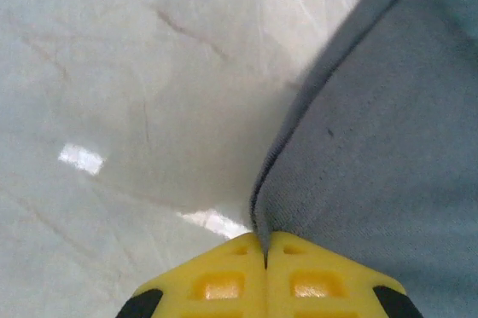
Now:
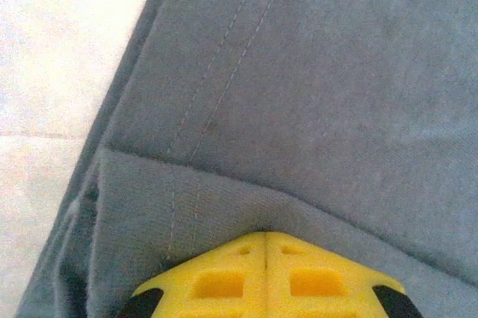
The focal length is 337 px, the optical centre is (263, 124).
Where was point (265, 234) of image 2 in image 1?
moved
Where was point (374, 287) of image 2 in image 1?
on the gripper
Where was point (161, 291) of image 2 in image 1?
on the gripper
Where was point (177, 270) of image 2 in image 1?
on the gripper
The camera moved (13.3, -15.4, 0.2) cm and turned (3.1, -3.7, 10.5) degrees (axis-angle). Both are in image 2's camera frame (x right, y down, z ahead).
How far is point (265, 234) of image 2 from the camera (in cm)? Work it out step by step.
Same point in image 1: it moved, so can't triangulate
Estimated depth ≈ 8.6 cm
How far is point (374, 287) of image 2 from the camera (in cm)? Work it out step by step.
Same point in image 1: it moves with the camera, so can't triangulate
Estimated depth ≈ 6.2 cm
